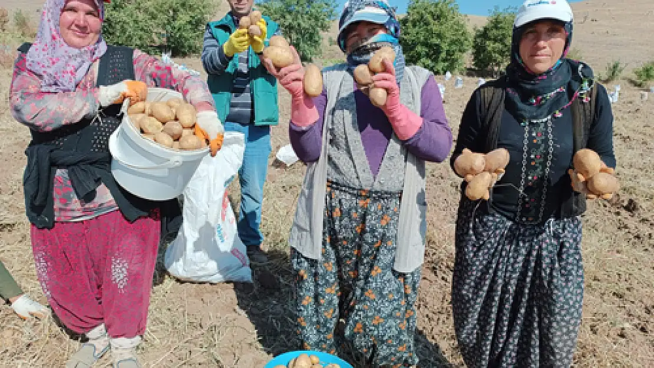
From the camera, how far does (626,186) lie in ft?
14.5

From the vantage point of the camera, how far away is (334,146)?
1.75 meters

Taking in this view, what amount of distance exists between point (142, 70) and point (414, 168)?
120cm

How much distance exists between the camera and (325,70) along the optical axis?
184 cm

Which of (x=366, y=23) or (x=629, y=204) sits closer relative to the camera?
(x=366, y=23)

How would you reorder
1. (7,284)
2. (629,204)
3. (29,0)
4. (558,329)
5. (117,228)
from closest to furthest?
(558,329)
(117,228)
(7,284)
(629,204)
(29,0)

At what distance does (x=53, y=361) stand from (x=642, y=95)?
10.5 meters

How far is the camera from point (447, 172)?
4.83 metres

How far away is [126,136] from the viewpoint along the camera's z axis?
160 cm

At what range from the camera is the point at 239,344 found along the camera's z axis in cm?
242

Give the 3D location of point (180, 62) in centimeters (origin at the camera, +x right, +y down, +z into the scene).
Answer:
(-335, -279, 1007)

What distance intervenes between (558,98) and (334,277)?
111cm

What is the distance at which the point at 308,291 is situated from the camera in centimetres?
190

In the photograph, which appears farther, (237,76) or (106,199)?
(237,76)

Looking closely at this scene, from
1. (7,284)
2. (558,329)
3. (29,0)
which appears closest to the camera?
(558,329)

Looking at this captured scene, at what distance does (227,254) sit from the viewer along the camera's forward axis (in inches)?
108

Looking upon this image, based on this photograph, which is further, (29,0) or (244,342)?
(29,0)

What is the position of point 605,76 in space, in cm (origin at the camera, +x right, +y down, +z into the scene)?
(809, -311, 1277)

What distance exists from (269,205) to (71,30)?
97.7 inches

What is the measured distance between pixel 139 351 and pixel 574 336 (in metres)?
2.06

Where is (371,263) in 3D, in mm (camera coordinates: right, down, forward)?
(184, 328, 1817)

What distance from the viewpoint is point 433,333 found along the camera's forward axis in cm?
257

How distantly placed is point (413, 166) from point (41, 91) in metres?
1.43
